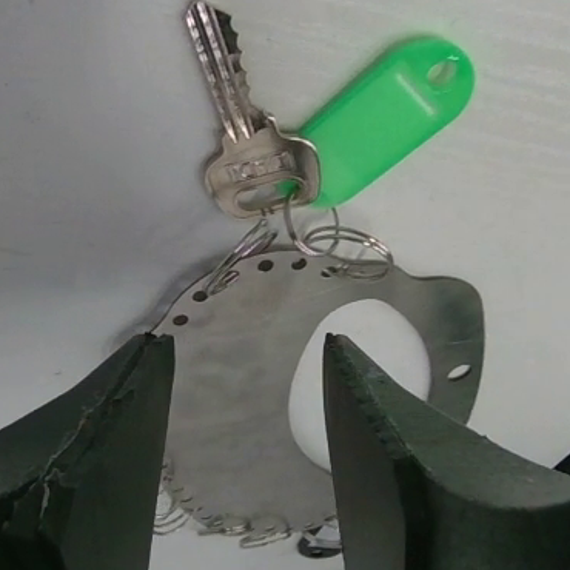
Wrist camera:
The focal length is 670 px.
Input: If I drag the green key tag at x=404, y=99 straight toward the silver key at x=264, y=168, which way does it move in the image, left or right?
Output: left
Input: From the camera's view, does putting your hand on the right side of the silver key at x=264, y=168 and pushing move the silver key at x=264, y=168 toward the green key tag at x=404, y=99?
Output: no
